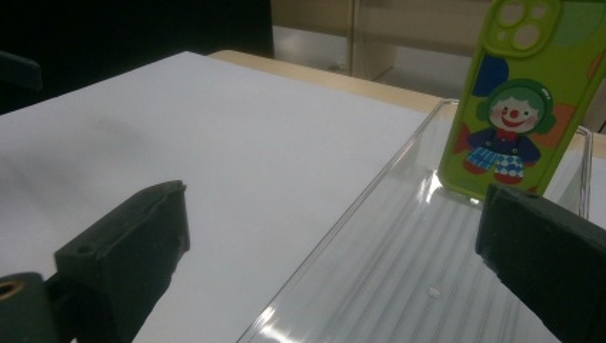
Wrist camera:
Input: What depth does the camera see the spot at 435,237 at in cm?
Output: 23.6
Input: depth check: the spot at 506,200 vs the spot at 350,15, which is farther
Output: spot at 350,15
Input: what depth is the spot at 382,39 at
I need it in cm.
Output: 166.1
